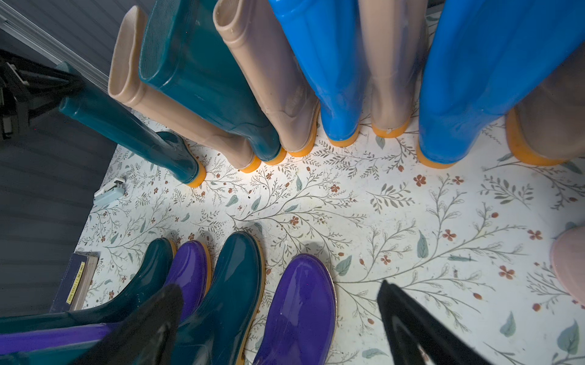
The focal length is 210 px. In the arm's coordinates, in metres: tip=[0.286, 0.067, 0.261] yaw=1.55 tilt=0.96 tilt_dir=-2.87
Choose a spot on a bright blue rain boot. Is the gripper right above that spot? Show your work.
Bright blue rain boot: pixel (502, 42)
Going straight down, the gripper lands at: (349, 287)
Offset right in the image ≈ 0.139 m
Offset up in the image ≈ 0.139 m
Image right, in the arm's axes = (cos(yaw), sin(yaw)) = (cos(1.55), sin(1.55)) = (0.021, 1.000)
Image up, in the arm's axes = (-sin(yaw), cos(yaw)) = (-1.000, 0.021)
Move = offset right · image right + offset up · image up = 0.139 · (0.021, 1.000) + 0.139 · (-1.000, 0.021) = (-0.136, 0.142) m
Target = tip + move = (0.286, 0.067) + (-0.136, 0.142) = (0.150, 0.209) m
Distance to move = √((-0.136)² + 0.142²) = 0.197 m
Lined up (within 0.02 m)? 0.197 ≥ 0.02, so no
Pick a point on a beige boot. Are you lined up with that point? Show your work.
Beige boot: pixel (129, 90)
Going straight down, the gripper lands at: (349, 287)
Offset right in the image ≈ -0.172 m
Offset up in the image ≈ 0.174 m
Image right, in the arm's axes = (cos(yaw), sin(yaw)) = (cos(1.55), sin(1.55)) = (0.021, 1.000)
Image up, in the arm's axes = (-sin(yaw), cos(yaw)) = (-1.000, 0.021)
Move = offset right · image right + offset up · image up = -0.172 · (0.021, 1.000) + 0.174 · (-1.000, 0.021) = (-0.178, -0.168) m
Target = tip + move = (0.286, 0.067) + (-0.178, -0.168) = (0.108, -0.101) m
Distance to move = √((-0.178)² + (-0.168)²) = 0.245 m
Lined up (within 0.02 m)? 0.245 ≥ 0.02, so no
